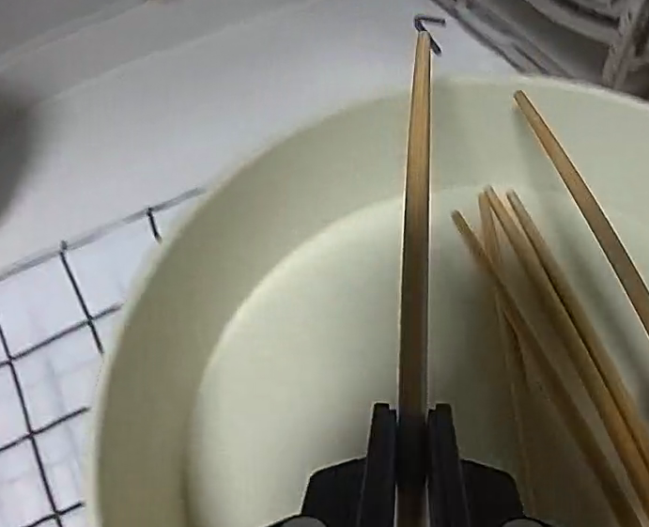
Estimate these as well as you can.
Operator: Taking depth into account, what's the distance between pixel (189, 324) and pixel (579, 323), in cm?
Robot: 15.3 cm
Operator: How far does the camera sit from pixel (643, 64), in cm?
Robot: 26.3 cm
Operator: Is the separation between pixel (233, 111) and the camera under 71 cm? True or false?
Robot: true
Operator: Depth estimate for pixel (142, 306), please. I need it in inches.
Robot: 7.0 in
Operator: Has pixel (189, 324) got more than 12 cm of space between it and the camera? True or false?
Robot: true
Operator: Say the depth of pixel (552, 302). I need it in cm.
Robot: 22.2 cm
